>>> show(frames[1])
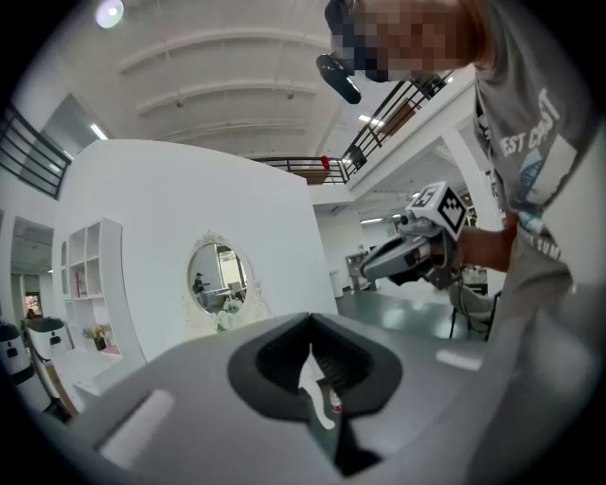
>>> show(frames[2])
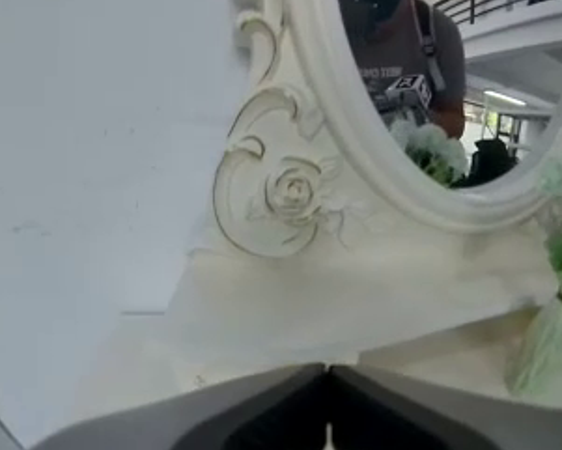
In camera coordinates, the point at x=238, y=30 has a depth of 0.24 m.
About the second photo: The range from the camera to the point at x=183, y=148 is 0.28 m.
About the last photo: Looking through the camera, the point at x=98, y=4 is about 0.23 m away.
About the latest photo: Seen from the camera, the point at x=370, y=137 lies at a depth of 0.27 m.
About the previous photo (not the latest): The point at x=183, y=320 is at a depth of 0.85 m.
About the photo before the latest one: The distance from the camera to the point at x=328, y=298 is 1.28 m.
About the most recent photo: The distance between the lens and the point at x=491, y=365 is 0.27 m.
